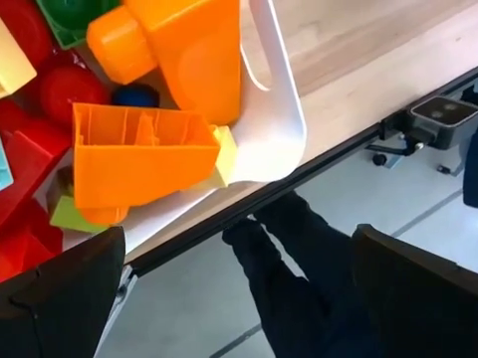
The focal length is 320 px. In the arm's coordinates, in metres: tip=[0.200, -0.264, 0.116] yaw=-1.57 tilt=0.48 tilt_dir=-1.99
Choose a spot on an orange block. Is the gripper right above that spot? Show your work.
Orange block: at (146, 148)
Spot straight below the gripper: (180, 172)
Gap right in the picture: about -0.014 m
Gap up in the picture: about 0.016 m
Picture right, in the arm's axes = (cos(yaw), sin(yaw)) = (cos(-1.57), sin(-1.57)) = (0.001, -1.000)
Picture up, in the arm's axes = (-sin(yaw), cos(yaw)) = (1.000, 0.001)
Move = gap right * picture right + gap up * picture up = -0.014 * (0.001, -1.000) + 0.016 * (1.000, 0.001) = (0.016, 0.014) m
Target = tip + move = (0.200, -0.264) + (0.016, 0.014) = (0.216, -0.250) m
Distance to move = sqrt(0.016^2 + 0.014^2) = 0.021 m
Lined up (within 0.02 m)? 0.021 >= 0.02, so no
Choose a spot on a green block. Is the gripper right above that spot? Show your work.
Green block: at (69, 26)
Spot straight below the gripper: (180, 172)
Gap right in the picture: about -0.033 m
Gap up in the picture: about 0.061 m
Picture right, in the arm's axes = (cos(yaw), sin(yaw)) = (cos(-1.57), sin(-1.57)) = (0.001, -1.000)
Picture up, in the arm's axes = (-sin(yaw), cos(yaw)) = (1.000, 0.001)
Move = gap right * picture right + gap up * picture up = -0.033 * (0.001, -1.000) + 0.061 * (1.000, 0.001) = (0.061, 0.033) m
Target = tip + move = (0.200, -0.264) + (0.061, 0.033) = (0.261, -0.231) m
Distance to move = sqrt(0.061^2 + 0.033^2) = 0.069 m
Lined up (within 0.02 m)? 0.069 >= 0.02, so no
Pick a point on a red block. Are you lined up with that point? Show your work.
Red block: at (38, 145)
Spot straight below the gripper: (180, 172)
Gap right in the picture: about -0.055 m
Gap up in the picture: about 0.016 m
Picture right, in the arm's axes = (cos(yaw), sin(yaw)) = (cos(-1.57), sin(-1.57)) = (0.001, -1.000)
Picture up, in the arm's axes = (-sin(yaw), cos(yaw)) = (1.000, 0.001)
Move = gap right * picture right + gap up * picture up = -0.055 * (0.001, -1.000) + 0.016 * (1.000, 0.001) = (0.016, 0.055) m
Target = tip + move = (0.200, -0.264) + (0.016, 0.055) = (0.216, -0.209) m
Distance to move = sqrt(0.016^2 + 0.055^2) = 0.057 m
Lined up (within 0.02 m)? 0.057 >= 0.02, so no
